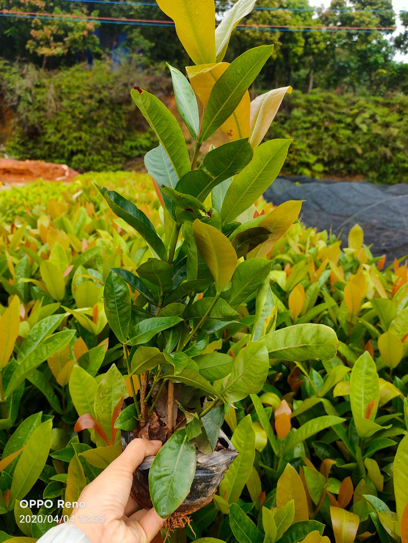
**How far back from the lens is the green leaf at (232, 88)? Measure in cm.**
Roughly 42.1 cm from the viewpoint.

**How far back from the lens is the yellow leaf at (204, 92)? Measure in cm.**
Roughly 45.4 cm from the viewpoint.

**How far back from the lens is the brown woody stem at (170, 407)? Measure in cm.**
Roughly 47.8 cm from the viewpoint.

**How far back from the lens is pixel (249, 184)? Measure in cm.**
Roughly 45.6 cm from the viewpoint.

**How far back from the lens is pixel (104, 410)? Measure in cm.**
Roughly 62.8 cm from the viewpoint.

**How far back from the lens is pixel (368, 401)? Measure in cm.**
Roughly 68.7 cm from the viewpoint.

